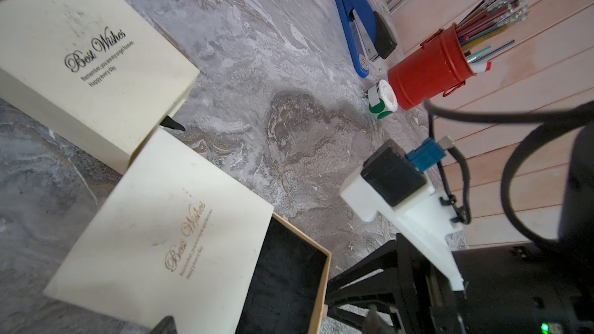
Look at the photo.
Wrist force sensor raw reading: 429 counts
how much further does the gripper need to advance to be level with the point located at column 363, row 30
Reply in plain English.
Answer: 38.3 cm ahead.
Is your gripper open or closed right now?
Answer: I can't tell for sure from this view.
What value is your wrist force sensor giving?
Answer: 429 counts
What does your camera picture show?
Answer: It shows two cream boxes with writing on their lids on a grey marbled surface, one partly open with a dark interior, near a red bucket of pens or brushes and some robot hardware with cables.
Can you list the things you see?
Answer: Cream gift boxes, red bucket of pens, blue object, small white-and-green container, cables
